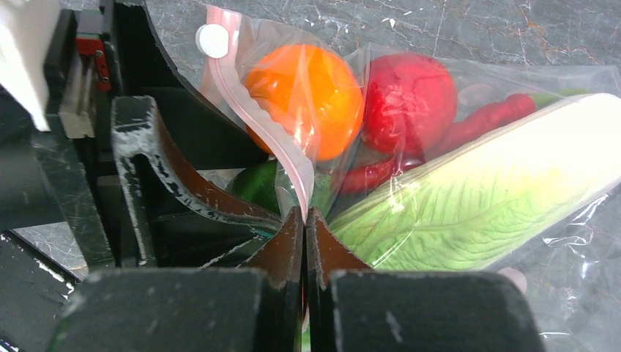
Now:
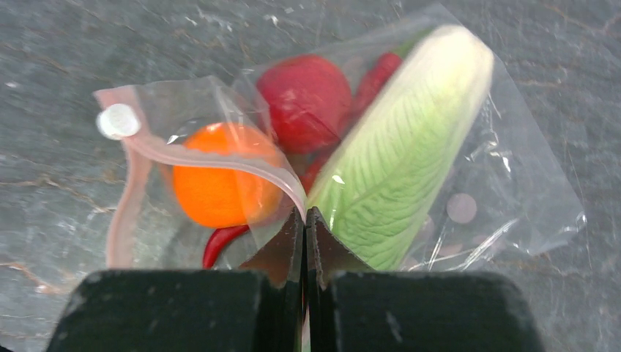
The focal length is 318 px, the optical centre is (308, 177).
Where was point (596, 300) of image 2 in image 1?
out of view
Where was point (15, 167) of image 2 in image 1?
hidden
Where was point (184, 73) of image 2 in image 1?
hidden
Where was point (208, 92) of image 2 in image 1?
hidden
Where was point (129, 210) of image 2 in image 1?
hidden
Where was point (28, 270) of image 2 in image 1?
hidden
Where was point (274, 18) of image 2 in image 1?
[392, 20]
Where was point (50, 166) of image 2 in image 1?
hidden
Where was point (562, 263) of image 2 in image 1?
out of view
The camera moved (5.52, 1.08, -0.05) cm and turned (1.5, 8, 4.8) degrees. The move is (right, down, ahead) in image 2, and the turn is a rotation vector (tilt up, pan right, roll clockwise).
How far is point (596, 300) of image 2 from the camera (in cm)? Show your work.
Same point in image 1: out of view, so can't triangulate
Estimated depth ≈ 29.9 cm
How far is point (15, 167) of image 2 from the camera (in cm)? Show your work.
Same point in image 1: hidden, so can't triangulate
Estimated depth ≈ 24.1 cm
